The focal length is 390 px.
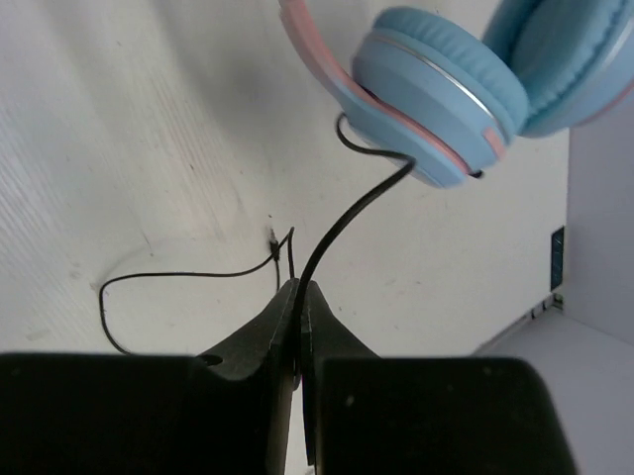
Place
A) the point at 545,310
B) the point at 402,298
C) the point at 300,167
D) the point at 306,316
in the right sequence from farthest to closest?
1. the point at 545,310
2. the point at 402,298
3. the point at 300,167
4. the point at 306,316

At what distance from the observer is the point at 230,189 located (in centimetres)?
32.4

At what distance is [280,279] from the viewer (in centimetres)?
37.3

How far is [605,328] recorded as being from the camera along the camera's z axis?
61.2 cm

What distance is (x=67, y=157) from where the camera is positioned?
0.865ft

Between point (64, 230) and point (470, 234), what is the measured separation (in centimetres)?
42.7

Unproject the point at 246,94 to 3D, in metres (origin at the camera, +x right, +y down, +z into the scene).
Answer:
(-0.057, -0.119, 0.308)

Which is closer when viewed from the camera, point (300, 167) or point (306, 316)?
point (306, 316)

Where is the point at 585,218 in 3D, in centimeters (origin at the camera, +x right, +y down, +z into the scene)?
(39.4, -3.7, 56.3)

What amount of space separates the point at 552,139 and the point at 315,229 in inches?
14.27

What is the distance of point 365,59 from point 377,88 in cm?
1.6

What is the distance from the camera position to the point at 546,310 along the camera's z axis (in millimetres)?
680

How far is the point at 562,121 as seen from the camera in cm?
18.7

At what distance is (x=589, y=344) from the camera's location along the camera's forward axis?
1.992 ft

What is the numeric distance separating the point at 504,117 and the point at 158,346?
31.0 centimetres

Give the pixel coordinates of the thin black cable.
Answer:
(343, 220)

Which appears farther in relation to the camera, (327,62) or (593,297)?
(593,297)

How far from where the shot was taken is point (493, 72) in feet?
0.528
